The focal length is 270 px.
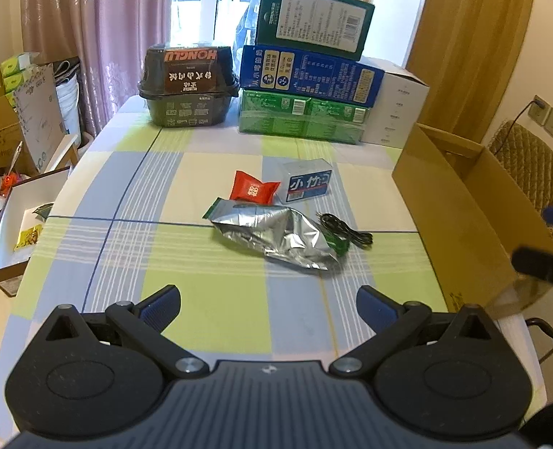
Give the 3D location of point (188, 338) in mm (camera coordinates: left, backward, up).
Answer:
(86, -241, -113)

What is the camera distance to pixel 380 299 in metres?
0.106

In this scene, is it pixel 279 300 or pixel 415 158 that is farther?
pixel 415 158

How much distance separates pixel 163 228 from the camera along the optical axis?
327mm

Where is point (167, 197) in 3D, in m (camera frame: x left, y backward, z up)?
(0.155, -0.364, 0.038)

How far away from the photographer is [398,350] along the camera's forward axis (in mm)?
68

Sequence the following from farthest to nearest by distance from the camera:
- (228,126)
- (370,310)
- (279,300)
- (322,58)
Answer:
(228,126) > (322,58) > (279,300) > (370,310)

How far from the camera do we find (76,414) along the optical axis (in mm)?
34

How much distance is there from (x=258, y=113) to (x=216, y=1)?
1.207 metres

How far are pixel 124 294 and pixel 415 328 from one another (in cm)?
28.3

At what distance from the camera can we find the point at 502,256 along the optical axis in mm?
219

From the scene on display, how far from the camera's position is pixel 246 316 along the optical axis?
26.8cm

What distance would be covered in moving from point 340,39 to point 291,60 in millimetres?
94

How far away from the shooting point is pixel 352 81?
43.6 centimetres

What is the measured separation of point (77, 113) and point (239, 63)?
121.1 centimetres

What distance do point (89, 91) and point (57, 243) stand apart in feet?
4.275

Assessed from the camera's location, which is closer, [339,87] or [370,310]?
[370,310]

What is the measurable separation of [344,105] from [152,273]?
43.6cm

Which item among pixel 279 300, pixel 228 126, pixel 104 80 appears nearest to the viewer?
pixel 279 300

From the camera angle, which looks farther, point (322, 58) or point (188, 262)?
point (322, 58)

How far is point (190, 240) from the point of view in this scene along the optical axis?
322 mm

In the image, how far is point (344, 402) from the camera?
47 mm

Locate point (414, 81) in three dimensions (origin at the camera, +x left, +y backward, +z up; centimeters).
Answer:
(-29.0, -45.7, 29.9)
